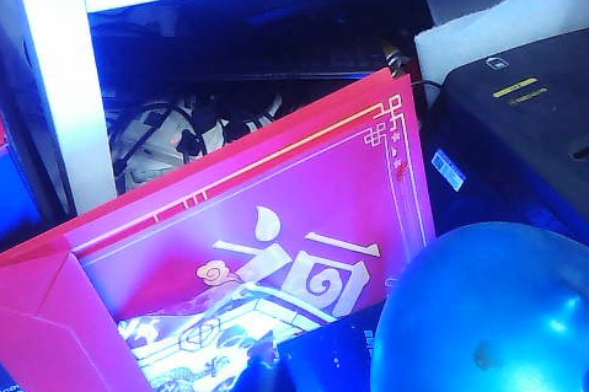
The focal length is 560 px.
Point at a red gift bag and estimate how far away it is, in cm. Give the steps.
Location: (252, 229)
Endpoints: (18, 383), (425, 188)
Apparent size = sqrt((425 - 18)^2 + (383 - 188)^2) = 451 px
Actual size ≈ 39.6 cm
Depth = focal length * actual size / apparent size = 560 * 39.6 / 451 = 49.2 cm
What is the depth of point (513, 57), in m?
0.662
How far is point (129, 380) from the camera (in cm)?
48.5
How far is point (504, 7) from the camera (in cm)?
68.1
